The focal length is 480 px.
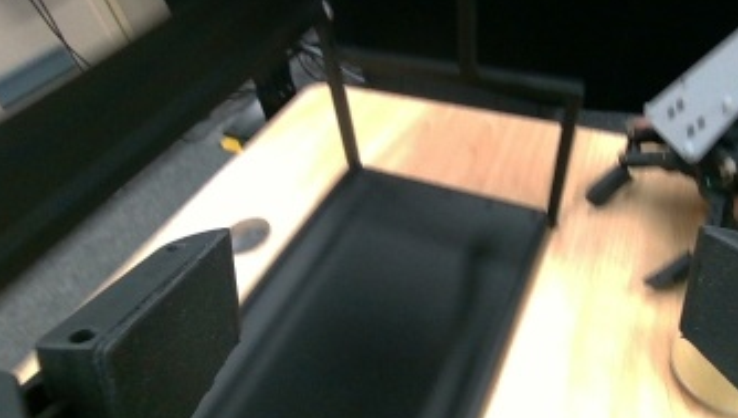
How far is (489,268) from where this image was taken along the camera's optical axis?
366 mm

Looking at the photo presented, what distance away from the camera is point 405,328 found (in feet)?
1.122

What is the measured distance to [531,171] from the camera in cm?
43.9

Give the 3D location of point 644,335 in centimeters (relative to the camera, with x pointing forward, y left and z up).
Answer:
(31.3, -18.9, -8.7)

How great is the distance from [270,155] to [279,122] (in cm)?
5.7

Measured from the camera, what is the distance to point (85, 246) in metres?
1.337

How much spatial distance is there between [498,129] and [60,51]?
1.510 metres

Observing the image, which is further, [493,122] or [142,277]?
[493,122]

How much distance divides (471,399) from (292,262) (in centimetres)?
17.9

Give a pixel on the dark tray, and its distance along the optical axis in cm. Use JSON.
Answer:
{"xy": [381, 317], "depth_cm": 35.2}

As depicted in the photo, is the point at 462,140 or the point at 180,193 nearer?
the point at 462,140

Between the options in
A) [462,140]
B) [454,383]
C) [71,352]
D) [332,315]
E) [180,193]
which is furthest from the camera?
[180,193]

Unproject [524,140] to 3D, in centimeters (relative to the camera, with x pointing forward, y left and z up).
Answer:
(46.9, -15.6, 6.8)

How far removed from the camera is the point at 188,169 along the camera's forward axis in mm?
1501

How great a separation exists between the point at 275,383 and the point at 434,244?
159mm

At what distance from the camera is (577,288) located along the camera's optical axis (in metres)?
0.345

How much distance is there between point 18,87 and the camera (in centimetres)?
139.0

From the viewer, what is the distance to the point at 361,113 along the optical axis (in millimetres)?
535
